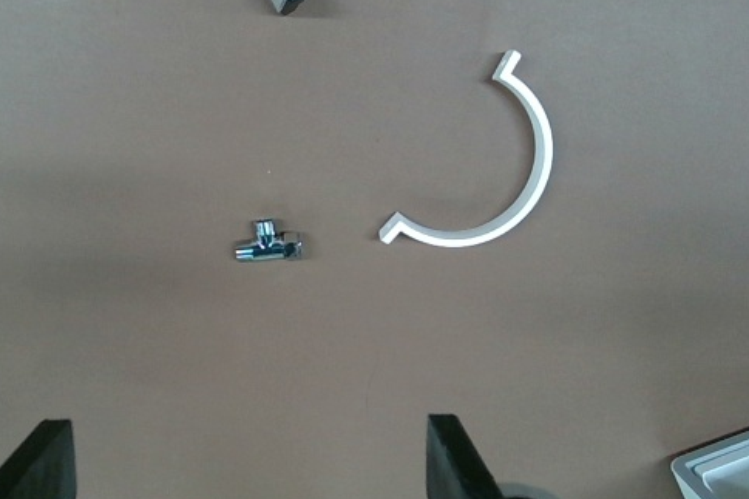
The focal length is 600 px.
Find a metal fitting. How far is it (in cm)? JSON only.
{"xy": [271, 244], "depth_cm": 53.7}
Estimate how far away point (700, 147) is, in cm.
51.3
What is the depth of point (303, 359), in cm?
57.3
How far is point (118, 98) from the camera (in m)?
0.531
